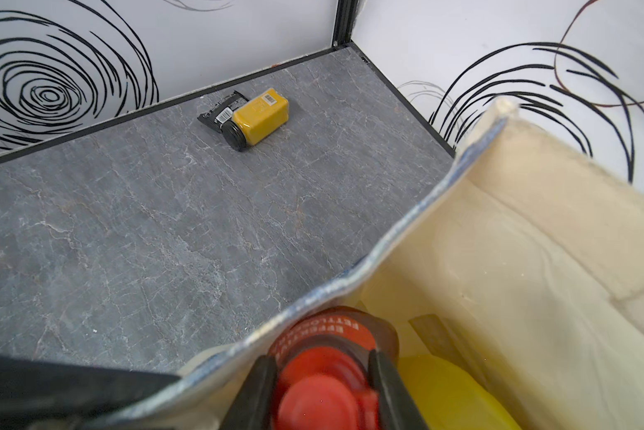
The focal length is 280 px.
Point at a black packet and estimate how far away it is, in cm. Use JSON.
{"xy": [214, 118], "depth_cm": 44.0}
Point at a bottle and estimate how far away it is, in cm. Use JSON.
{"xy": [324, 407], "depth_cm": 6.8}
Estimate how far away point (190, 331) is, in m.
0.320
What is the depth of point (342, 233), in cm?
39.7
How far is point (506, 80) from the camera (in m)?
0.413
